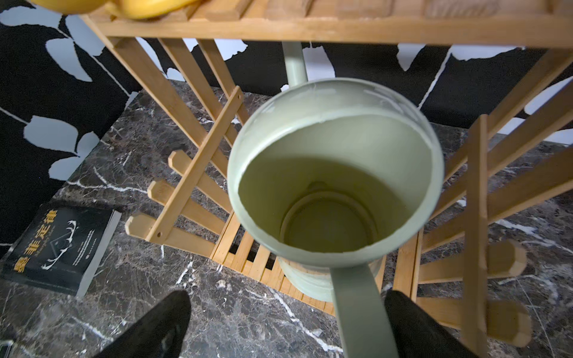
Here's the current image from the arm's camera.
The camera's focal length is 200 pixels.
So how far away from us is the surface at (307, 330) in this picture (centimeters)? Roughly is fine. Roughly 27 cm from the viewpoint.
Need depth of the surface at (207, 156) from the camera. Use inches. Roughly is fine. I'd estimate 10 in.
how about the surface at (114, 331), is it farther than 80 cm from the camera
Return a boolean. false
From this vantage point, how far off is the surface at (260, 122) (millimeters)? 112 mm or so.
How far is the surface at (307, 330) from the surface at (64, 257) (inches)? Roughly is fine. Around 18 in, point to point.
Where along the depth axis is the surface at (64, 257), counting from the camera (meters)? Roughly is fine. The surface at (64, 257) sits about 0.38 m away.
